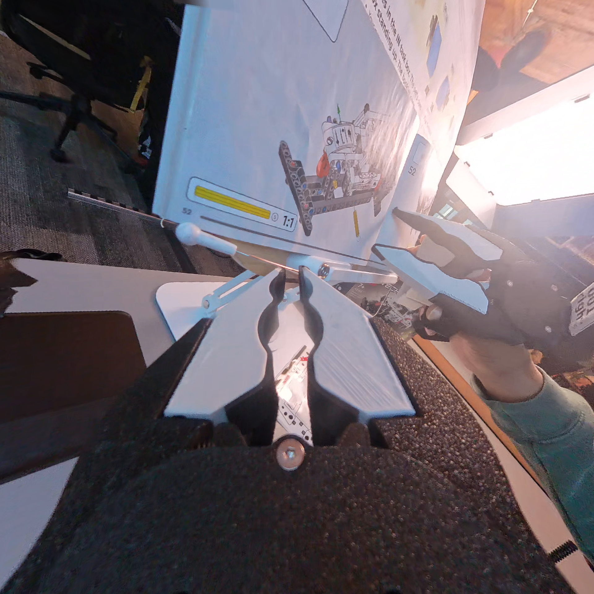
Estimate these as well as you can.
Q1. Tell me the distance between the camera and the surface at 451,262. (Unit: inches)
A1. 9.7 inches

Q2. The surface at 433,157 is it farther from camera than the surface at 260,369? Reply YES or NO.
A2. YES

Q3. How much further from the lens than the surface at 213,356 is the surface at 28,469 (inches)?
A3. 2.5 inches

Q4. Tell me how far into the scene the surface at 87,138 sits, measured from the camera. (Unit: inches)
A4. 67.2 inches

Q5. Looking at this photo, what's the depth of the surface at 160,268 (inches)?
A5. 52.3 inches

